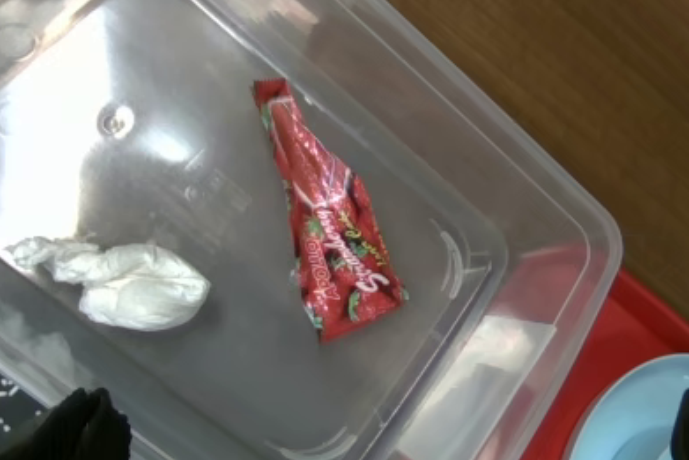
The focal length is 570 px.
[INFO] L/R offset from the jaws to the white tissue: left: 11.1 centimetres
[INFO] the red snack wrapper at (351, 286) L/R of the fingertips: left
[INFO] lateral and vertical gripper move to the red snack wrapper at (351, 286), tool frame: left: 2.6 centimetres; down: 9.0 centimetres
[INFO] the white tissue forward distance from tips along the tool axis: 13.6 centimetres
